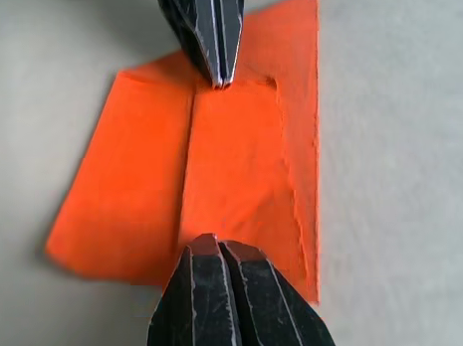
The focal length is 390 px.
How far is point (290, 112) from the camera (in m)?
0.14
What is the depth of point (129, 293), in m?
0.10
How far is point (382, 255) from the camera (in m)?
0.11
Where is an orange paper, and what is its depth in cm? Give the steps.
Location: (188, 160)
Opposite edges: (91, 145), (317, 145)
Apparent size = 317 - 91 = 226 px
Physical size ≈ 7.5 cm
Distance from the camera = focal length · physical size / apparent size = 390 · 7.5 / 226 = 12.9 cm
